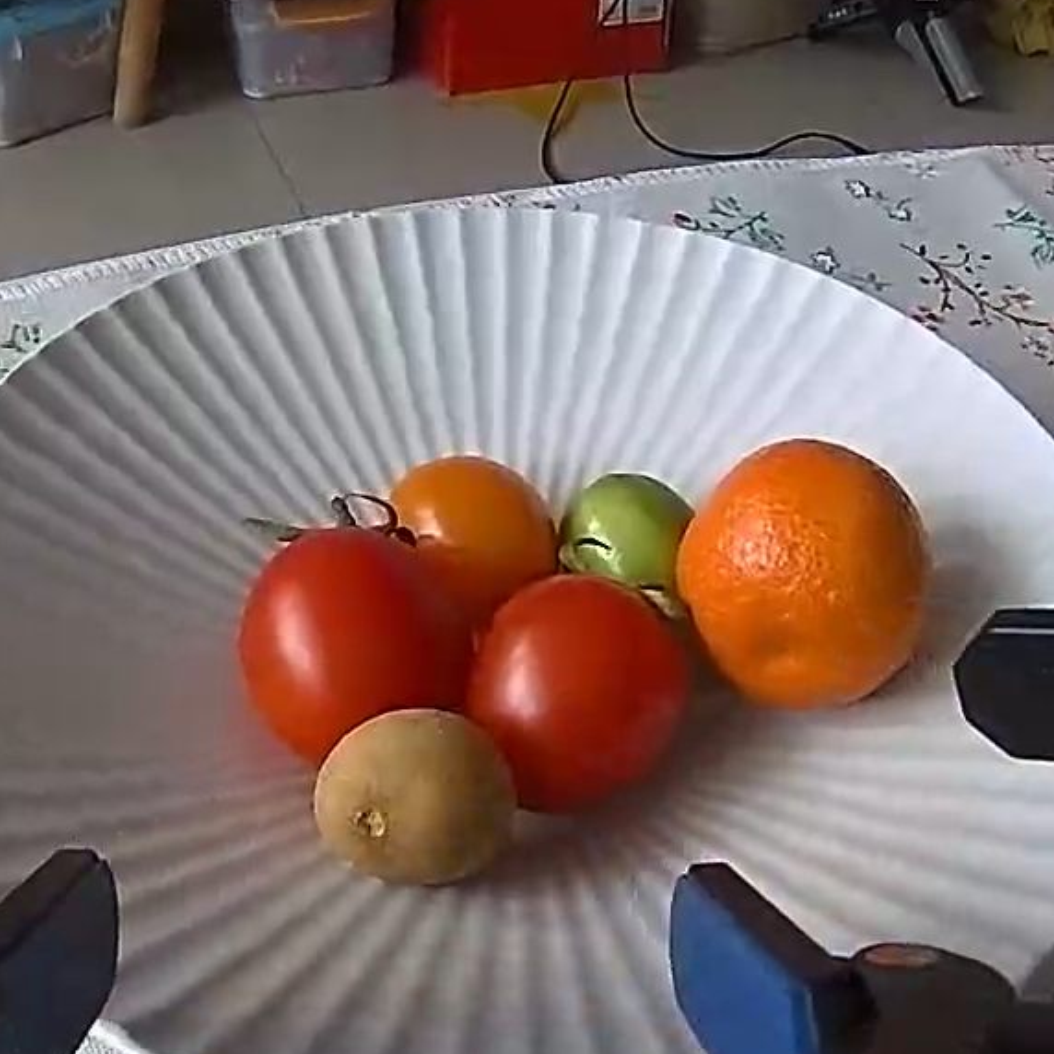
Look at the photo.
If I poke the white ridged plate seen at (70,568) on its right side, will it slide toward the centre of the photo?
no

Suppose a sheet of paper hides the photo's left half. Would most of the white ridged plate seen at (70,568) be hidden?
yes

